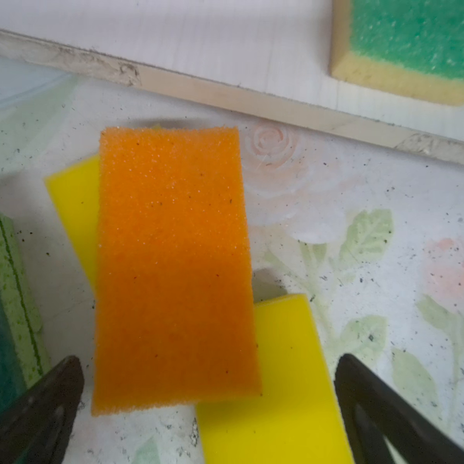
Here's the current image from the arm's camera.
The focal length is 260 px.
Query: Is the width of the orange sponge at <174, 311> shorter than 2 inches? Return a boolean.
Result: false
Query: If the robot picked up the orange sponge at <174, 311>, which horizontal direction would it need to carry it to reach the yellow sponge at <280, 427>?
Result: right
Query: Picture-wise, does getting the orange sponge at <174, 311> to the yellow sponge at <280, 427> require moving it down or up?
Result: down
